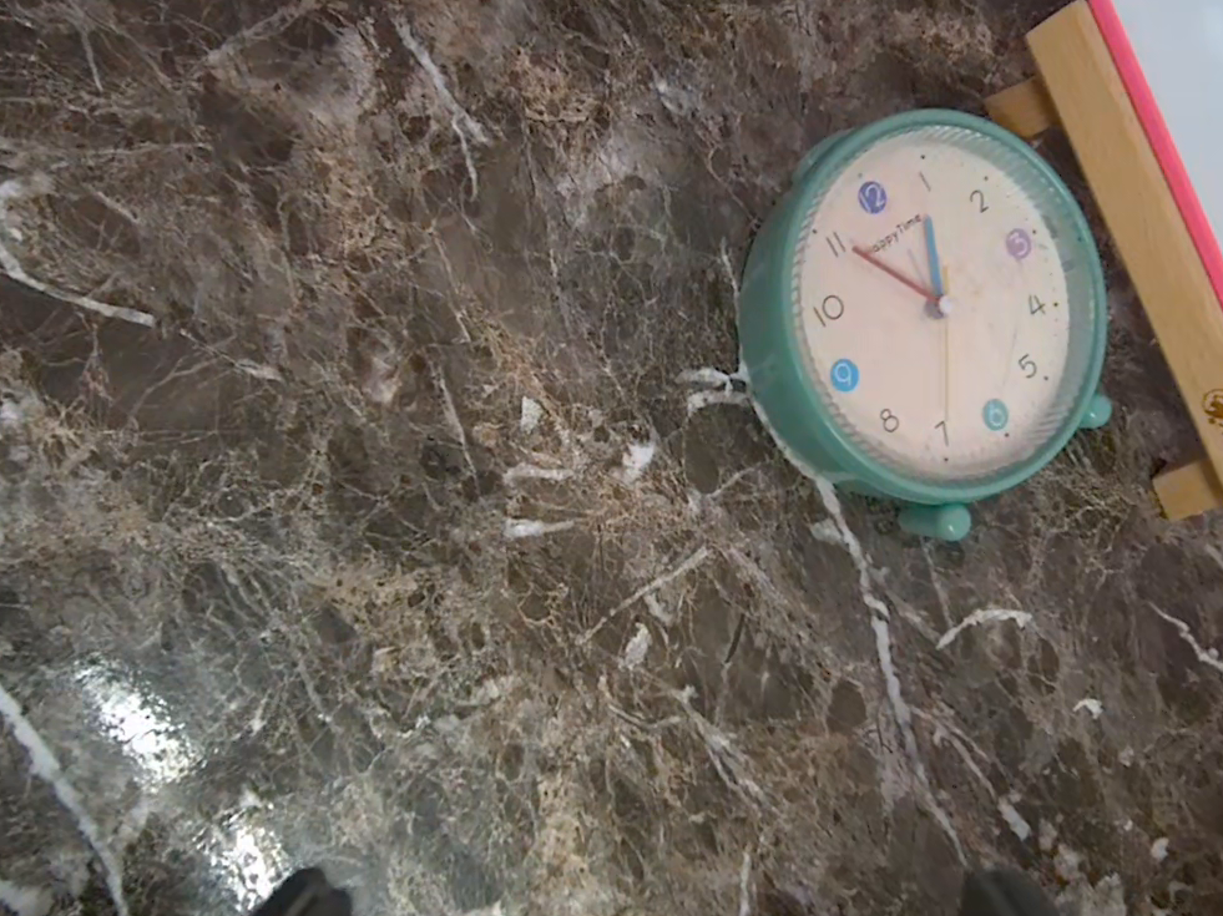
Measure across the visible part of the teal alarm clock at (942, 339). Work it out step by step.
True size ~ 12.5 cm
Endpoints: (800, 162), (1043, 465)
Apparent size = sqrt((1043 - 800)**2 + (465 - 162)**2) = 388 px
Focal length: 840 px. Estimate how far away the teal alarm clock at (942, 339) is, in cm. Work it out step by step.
Distance = focal length * true size / apparent size = 840 * 12.5 / 388 = 27.1 cm
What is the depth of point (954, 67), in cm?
32.6
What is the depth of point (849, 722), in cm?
30.2
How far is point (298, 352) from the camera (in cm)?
26.5
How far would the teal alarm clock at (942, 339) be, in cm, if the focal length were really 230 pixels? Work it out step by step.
Distance = focal length * true size / apparent size = 230 * 12.5 / 388 = 7.4 cm
